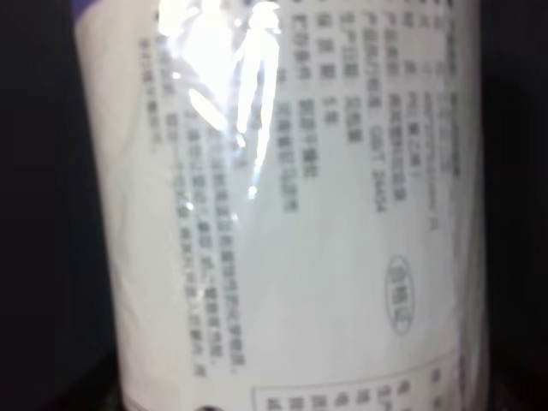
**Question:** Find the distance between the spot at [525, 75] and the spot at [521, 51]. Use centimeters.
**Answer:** 0.8 cm

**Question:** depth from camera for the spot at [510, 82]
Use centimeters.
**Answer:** 17.0 cm

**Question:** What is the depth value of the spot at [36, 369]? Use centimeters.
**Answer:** 19.2 cm

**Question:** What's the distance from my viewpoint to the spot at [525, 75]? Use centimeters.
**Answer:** 16.9 cm

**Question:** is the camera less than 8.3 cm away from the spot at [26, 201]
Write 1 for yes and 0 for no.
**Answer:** 0

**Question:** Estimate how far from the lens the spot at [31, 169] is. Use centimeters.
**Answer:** 18.5 cm

